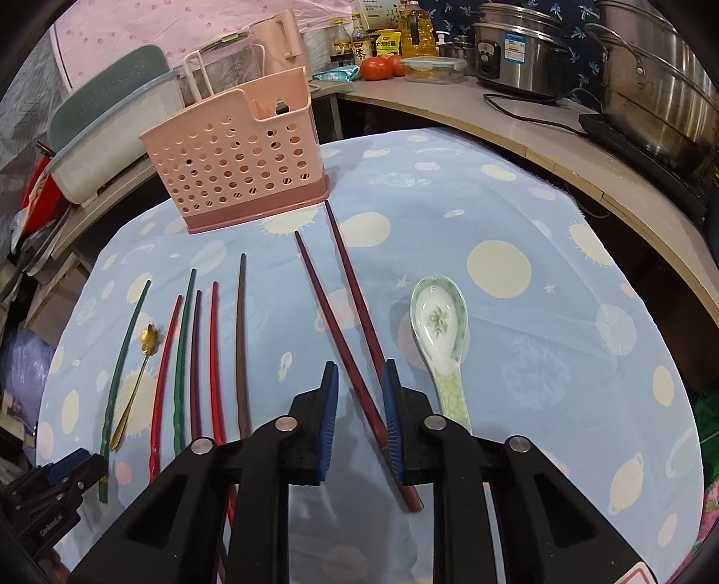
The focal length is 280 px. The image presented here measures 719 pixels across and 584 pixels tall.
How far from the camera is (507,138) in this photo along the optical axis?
0.954 feet

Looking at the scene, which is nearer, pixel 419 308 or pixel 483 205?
pixel 419 308

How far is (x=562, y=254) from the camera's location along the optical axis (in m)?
0.20

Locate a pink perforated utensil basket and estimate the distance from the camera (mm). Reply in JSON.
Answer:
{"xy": [238, 162], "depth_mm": 234}

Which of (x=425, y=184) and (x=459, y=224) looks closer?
(x=459, y=224)

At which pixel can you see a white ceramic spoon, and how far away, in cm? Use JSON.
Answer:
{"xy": [443, 333], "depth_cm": 17.0}

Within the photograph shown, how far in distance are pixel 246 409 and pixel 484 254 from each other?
20.6 centimetres

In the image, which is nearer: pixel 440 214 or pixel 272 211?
pixel 440 214

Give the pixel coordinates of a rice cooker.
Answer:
(517, 50)

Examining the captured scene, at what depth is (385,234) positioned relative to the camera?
0.24 meters

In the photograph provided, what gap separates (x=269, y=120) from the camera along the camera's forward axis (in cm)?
20.6

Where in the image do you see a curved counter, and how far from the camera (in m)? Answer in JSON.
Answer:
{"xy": [562, 144], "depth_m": 0.283}

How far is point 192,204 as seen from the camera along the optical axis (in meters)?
0.27

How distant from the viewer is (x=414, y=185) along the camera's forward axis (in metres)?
0.28

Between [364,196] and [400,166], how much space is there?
0.08m

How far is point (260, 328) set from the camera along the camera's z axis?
0.19 meters

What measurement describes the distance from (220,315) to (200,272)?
7.2cm

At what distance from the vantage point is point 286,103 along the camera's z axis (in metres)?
0.24

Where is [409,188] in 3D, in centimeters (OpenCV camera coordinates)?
(5.1, -12.1, 27.7)

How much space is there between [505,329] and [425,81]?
2.251 ft

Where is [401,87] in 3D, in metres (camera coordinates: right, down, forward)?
(0.093, -0.510, 0.513)
